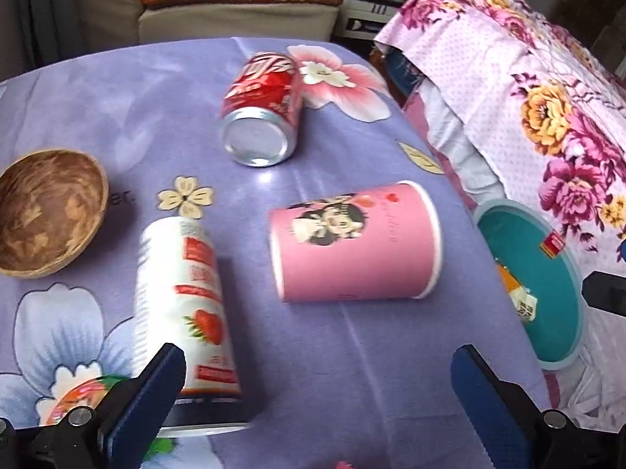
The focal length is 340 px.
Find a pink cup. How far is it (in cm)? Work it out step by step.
Pixel: (366, 243)
Endpoints: (270, 243), (440, 239)
Size in the image = √((440 − 270)² + (243 − 239)²) = 170 px
Real size ≈ 8.9 cm
Depth = focal length × real size / size in the image = 340 × 8.9 / 170 = 17.8 cm
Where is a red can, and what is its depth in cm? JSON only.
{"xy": [263, 102], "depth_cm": 21.0}
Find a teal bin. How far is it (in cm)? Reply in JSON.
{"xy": [514, 233], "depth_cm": 43.6}
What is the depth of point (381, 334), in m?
0.21
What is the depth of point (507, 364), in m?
0.22
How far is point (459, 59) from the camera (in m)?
0.52
